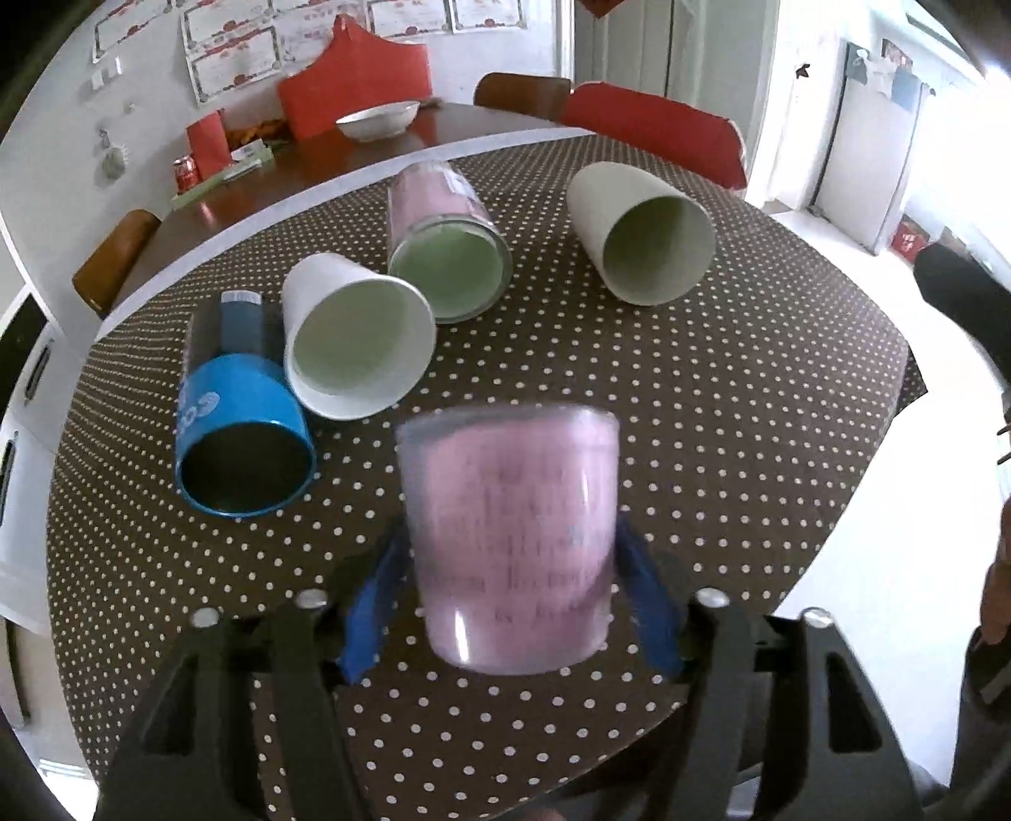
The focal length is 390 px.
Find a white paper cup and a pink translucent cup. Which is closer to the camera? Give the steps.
White paper cup: pixel (354, 341), depth ~ 18.0 cm
Pink translucent cup: pixel (512, 537), depth ~ 8.2 cm
Compare the depths: 8.2 < 18.0
Closer to the camera: pink translucent cup
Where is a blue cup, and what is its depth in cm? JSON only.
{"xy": [243, 436], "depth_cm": 14.3}
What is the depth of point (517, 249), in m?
0.274
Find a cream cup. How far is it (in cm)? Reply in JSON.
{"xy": [638, 230], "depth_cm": 23.9}
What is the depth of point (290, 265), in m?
0.291
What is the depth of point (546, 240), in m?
0.281
